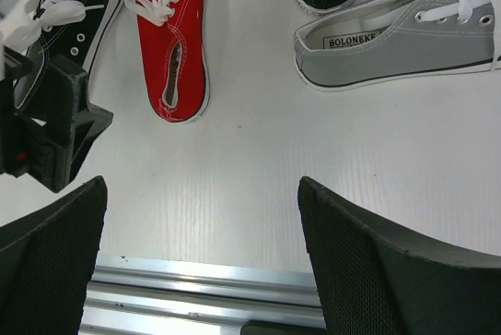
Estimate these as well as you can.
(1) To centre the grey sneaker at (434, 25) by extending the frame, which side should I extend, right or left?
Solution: Right.
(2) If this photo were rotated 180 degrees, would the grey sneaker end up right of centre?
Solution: No.
